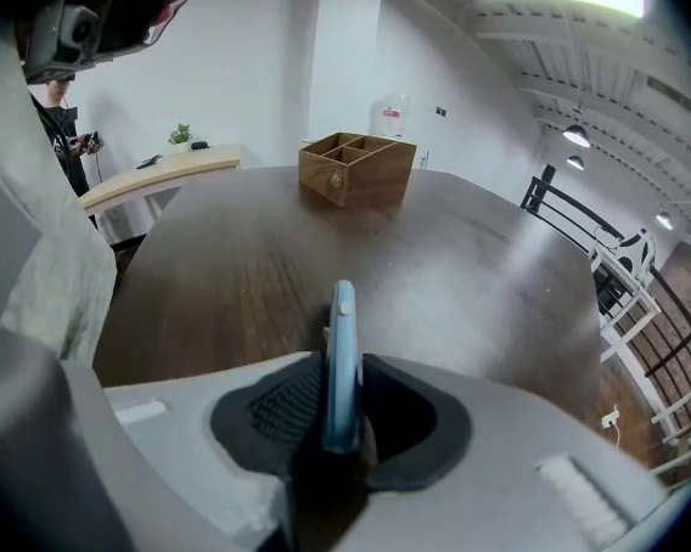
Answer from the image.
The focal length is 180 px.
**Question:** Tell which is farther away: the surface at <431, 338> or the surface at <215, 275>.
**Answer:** The surface at <215, 275>

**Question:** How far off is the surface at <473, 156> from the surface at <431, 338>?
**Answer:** Approximately 3628 mm

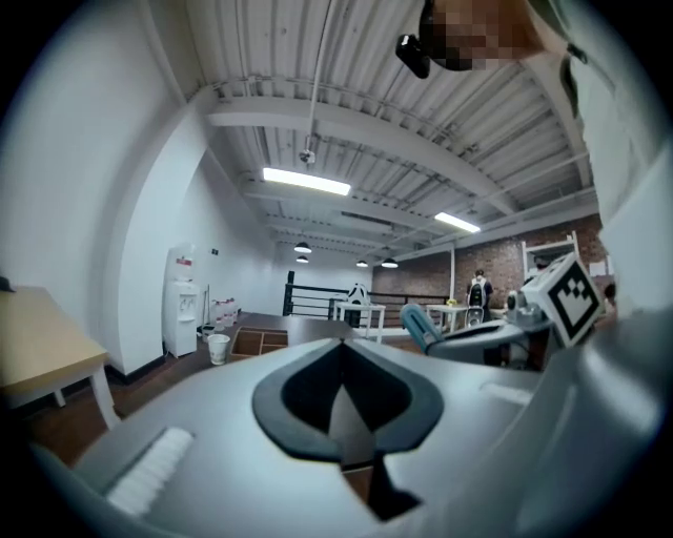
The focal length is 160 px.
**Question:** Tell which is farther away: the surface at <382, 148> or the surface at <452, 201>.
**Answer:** The surface at <452, 201>

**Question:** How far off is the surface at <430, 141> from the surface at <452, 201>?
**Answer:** Approximately 1602 mm

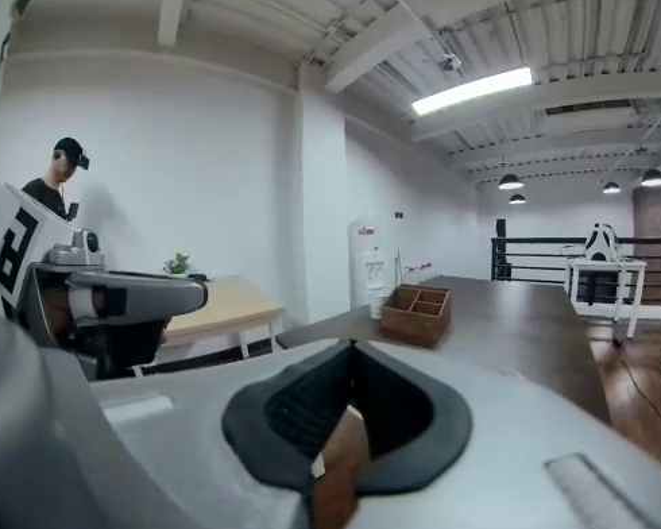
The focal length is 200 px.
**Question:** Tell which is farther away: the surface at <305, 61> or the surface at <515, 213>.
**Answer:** The surface at <515, 213>

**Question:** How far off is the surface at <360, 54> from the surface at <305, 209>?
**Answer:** Approximately 1384 mm

